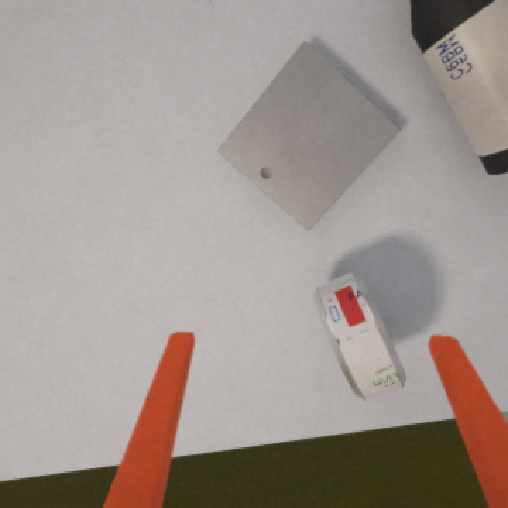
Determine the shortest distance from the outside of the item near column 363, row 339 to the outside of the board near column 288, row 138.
Approx. 1.6 inches
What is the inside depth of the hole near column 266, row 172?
Approx. 0.2 inches
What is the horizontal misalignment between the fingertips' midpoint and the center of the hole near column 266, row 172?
Approx. 1.9 inches
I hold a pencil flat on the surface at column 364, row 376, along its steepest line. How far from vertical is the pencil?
Approx. 80°
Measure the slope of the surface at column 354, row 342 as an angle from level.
Approx. 21°
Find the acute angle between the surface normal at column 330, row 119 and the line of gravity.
Approx. 0°
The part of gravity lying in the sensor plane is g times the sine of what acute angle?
Approx. 14°
